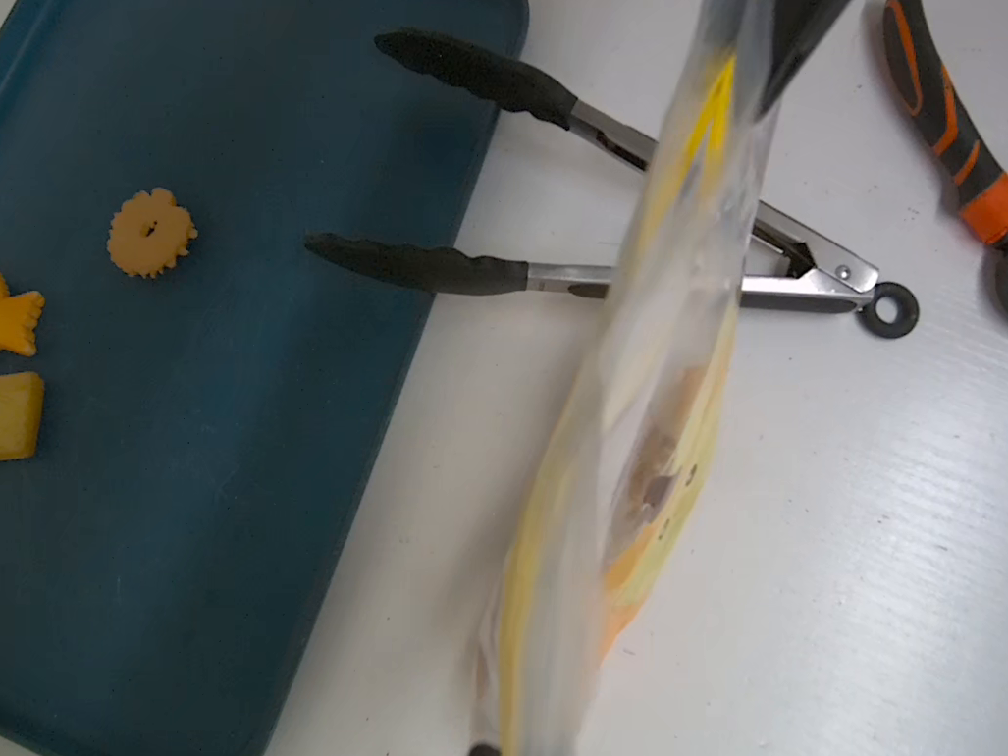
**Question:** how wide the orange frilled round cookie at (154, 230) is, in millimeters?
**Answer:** 40 millimeters

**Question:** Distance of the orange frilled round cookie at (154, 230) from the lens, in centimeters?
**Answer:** 31.0 centimeters

